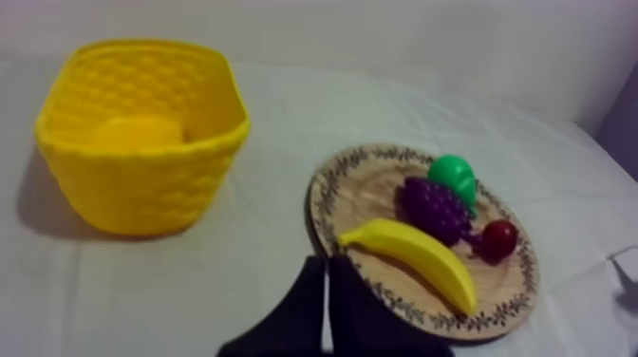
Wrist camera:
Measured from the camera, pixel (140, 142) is 41.4 centimetres away.
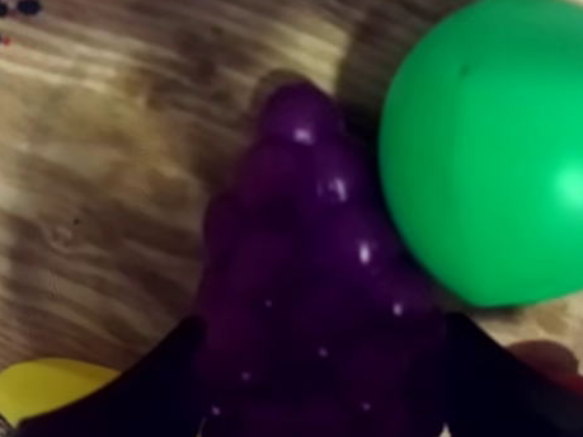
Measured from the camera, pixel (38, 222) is 14.7 centimetres away.
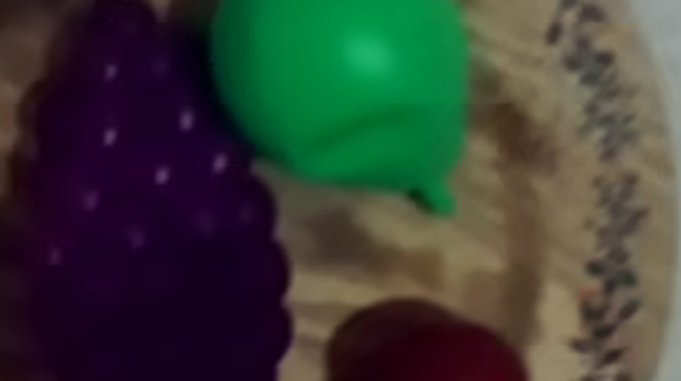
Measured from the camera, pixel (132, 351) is 23.4 centimetres away.
